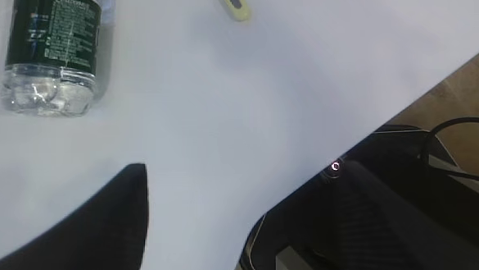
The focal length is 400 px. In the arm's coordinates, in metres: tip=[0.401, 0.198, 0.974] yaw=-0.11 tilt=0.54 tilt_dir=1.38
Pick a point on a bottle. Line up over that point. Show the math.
Bottle: at (49, 80)
Going straight down, the gripper lands at: (225, 169)
Gap right in the picture ≈ -0.120 m
Gap up in the picture ≈ 0.060 m
Picture right, in the arm's axes = (cos(yaw), sin(yaw)) = (cos(-0.11), sin(-0.11)) = (0.994, -0.110)
Picture up, in the arm's axes = (-sin(yaw), cos(yaw)) = (0.110, 0.994)
Move = gap right · picture right + gap up · picture up = -0.120 · (0.994, -0.110) + 0.060 · (0.110, 0.994) = (-0.113, 0.073) m
Target = tip + move = (0.401, 0.198) + (-0.113, 0.073) = (0.288, 0.271) m
Length of the move = √((-0.113)² + 0.073²) = 0.135 m
Already lined up (within 0.02 m)? 0.135 ≥ 0.02, so no
